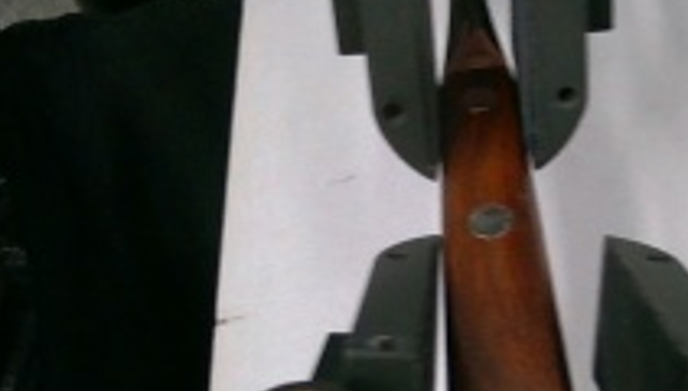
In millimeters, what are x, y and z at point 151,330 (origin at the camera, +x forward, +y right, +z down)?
(264, -68, 49)

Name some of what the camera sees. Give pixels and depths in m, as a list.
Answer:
- handle (500, 340): 0.073 m

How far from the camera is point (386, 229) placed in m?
0.17

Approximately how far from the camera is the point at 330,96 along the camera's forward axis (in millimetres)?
190

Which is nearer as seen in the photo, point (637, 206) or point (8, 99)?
point (637, 206)

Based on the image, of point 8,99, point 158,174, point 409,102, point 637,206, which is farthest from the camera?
point 8,99

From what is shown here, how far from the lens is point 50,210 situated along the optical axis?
28.5 centimetres

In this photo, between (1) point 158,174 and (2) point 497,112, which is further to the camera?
(1) point 158,174

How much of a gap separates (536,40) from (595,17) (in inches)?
0.47

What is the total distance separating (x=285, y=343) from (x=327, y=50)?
0.08 metres

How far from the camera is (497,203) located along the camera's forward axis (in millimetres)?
86

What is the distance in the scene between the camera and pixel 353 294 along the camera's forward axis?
163mm

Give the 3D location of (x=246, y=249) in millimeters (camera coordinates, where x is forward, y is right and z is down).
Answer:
(176, -23, 13)

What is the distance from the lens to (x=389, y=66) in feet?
0.33

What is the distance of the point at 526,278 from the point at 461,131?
0.085ft

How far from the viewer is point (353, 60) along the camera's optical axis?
7.63 inches

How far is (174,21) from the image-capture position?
0.31 meters

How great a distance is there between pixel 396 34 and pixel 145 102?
0.716ft
